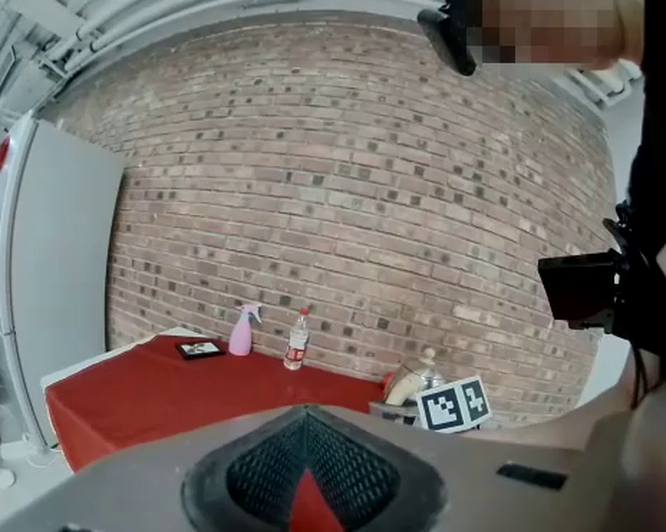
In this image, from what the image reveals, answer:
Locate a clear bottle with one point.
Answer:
[297, 339]

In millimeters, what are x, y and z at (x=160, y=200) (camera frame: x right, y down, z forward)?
(-757, -330, 798)

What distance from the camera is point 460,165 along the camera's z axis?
76.6cm

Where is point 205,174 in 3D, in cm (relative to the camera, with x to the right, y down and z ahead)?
(-50.6, -39.9, 79.4)

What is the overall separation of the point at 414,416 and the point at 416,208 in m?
0.667

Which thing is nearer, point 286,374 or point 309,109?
point 286,374

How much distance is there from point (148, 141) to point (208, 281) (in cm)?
82.2

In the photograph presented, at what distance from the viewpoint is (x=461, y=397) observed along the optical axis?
0.780ft

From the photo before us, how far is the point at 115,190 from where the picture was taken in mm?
728

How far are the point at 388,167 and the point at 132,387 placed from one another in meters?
1.023

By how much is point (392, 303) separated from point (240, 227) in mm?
625

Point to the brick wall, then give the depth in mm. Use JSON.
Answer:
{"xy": [340, 182], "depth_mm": 778}

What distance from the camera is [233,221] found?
78.5cm

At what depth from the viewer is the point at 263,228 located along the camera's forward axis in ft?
2.564

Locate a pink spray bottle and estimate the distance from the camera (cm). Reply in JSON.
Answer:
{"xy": [244, 330], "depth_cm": 70.1}

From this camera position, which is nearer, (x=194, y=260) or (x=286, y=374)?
(x=286, y=374)

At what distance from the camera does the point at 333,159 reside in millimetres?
780

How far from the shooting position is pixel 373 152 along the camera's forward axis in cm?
77.7

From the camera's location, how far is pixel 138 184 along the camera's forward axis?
31.62 inches
